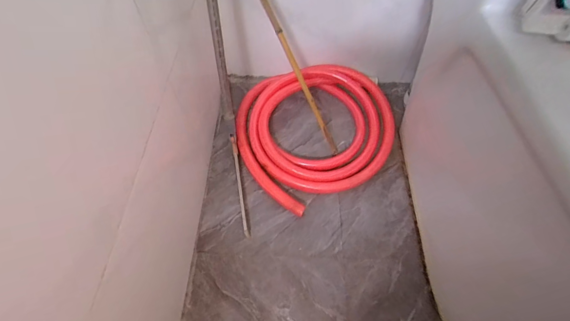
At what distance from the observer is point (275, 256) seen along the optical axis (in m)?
0.632

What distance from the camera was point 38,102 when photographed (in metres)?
0.336

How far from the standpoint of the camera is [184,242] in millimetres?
631

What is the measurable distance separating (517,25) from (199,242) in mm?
636

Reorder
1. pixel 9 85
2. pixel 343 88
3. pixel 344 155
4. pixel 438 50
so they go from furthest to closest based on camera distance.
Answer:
pixel 343 88 > pixel 344 155 > pixel 438 50 > pixel 9 85

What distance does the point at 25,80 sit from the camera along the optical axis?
32.8 centimetres

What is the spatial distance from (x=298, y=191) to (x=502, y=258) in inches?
15.95

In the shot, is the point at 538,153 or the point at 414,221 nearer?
the point at 538,153

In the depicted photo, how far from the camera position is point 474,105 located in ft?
1.577

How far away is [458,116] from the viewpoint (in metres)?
0.542

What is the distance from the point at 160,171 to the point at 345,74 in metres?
0.531

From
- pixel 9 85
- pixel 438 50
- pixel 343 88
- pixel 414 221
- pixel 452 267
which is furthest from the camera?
pixel 343 88

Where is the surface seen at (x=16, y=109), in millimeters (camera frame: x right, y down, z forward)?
(-275, -53, 313)

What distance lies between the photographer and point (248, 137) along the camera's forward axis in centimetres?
75.2

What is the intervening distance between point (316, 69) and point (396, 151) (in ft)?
1.023

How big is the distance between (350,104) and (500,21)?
438 millimetres

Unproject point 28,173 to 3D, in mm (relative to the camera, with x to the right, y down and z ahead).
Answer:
(-260, 14, 310)

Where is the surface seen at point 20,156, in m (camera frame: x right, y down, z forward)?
(-0.266, -0.004, 0.307)

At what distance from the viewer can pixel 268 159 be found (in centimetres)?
71.9

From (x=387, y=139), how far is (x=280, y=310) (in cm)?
47.4

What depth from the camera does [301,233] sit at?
0.659 m

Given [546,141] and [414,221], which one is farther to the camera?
[414,221]
